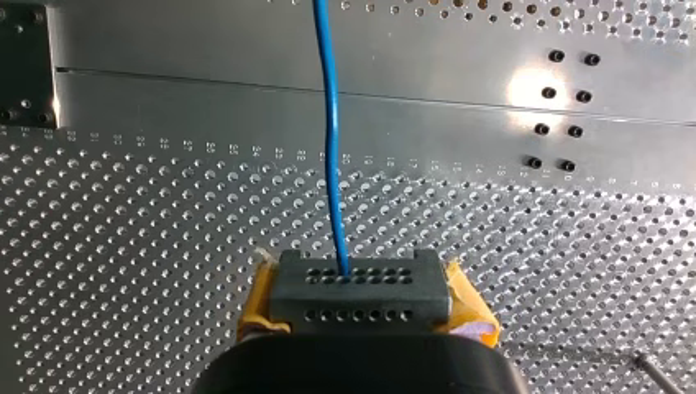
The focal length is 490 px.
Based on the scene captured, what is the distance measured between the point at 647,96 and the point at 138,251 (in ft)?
1.554

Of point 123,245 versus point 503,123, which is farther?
point 123,245

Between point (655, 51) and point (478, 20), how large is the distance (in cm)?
15.1

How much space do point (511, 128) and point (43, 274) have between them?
45.4 cm

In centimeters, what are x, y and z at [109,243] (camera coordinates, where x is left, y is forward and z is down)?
(22.5, 46.2, 3.1)

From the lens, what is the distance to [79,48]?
1.344 feet

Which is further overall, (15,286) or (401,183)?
(15,286)

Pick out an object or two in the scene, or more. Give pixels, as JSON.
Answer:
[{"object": "blue cable", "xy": [330, 140]}]

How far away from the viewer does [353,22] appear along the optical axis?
0.404 metres

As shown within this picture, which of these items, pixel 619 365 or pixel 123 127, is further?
pixel 619 365

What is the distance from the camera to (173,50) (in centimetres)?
41.0

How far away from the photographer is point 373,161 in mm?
440

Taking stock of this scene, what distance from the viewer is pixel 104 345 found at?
19.52 inches

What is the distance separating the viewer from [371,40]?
1.340 feet

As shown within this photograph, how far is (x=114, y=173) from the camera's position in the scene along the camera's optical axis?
44.2 cm

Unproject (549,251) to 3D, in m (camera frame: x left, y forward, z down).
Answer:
(-0.187, 0.467, 0.039)

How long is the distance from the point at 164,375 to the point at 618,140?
1.597 ft

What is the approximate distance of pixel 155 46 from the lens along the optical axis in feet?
1.343
